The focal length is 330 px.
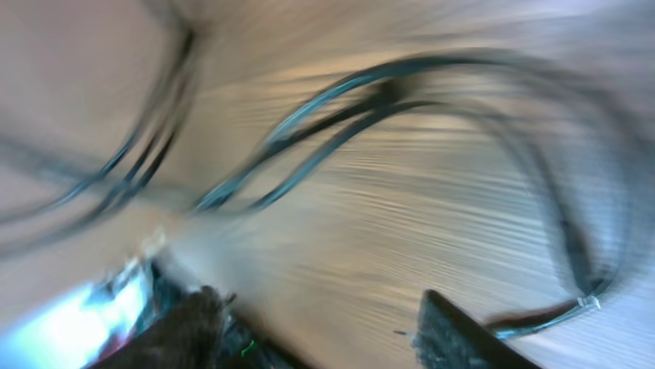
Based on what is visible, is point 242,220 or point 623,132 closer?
point 623,132

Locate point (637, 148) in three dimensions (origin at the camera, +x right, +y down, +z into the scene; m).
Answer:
(0.112, -0.013, 0.118)

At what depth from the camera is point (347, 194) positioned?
25.7 cm

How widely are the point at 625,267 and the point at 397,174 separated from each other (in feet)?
0.377

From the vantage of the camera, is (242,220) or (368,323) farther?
(242,220)

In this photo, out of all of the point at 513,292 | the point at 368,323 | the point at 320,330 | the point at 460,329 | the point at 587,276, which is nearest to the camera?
the point at 460,329

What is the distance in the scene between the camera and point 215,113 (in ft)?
1.252

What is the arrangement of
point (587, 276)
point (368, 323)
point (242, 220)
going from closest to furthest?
point (587, 276)
point (368, 323)
point (242, 220)

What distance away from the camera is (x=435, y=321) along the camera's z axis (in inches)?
3.39

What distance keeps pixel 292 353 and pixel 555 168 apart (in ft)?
1.471

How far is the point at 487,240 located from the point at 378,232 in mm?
84

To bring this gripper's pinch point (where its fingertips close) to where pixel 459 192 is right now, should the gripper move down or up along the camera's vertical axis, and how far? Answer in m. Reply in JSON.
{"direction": "up", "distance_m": 0.030}

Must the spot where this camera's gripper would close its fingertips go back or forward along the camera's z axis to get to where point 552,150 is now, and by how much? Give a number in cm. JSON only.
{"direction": "forward", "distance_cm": 4.4}

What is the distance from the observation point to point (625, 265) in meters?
0.136

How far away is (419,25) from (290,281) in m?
0.339

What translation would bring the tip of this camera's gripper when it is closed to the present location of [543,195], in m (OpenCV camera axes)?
(0.099, -0.029, 0.054)

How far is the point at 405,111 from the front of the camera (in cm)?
18.6

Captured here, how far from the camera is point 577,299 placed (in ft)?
0.513

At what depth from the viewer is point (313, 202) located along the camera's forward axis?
300 millimetres

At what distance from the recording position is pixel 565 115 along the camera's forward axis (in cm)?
13.0

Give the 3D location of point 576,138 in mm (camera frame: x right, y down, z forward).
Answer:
(100, -17, 131)

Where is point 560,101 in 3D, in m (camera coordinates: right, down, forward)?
(0.093, -0.032, 0.130)

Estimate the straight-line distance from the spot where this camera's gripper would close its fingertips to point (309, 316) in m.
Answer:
0.348

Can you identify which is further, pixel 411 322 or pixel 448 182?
pixel 411 322

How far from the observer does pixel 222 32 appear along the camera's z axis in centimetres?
29.7

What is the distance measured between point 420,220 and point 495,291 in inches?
2.28

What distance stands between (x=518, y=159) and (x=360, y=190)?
11.3 centimetres
